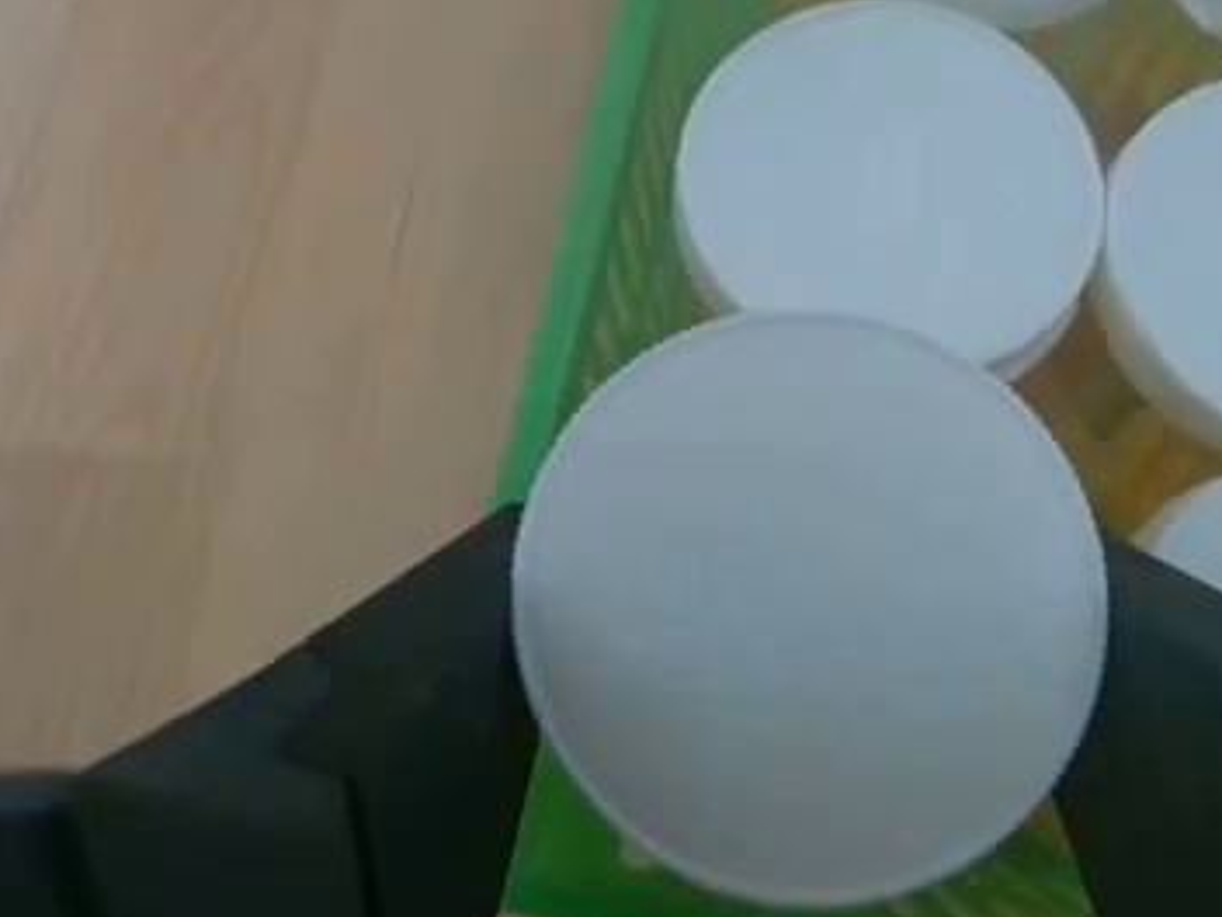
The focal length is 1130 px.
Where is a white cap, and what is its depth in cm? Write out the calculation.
Position in the image: (814, 609)
Edge pixels: (515, 611), (1105, 611)
Size in pixels = 1105 − 515 = 590 px
True size ≈ 4.5 cm
Depth = focal length × true size ÷ size in pixels = 1130 × 4.5 ÷ 590 = 8.6 cm
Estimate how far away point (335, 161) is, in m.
0.193
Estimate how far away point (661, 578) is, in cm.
8.8
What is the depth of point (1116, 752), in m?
0.083
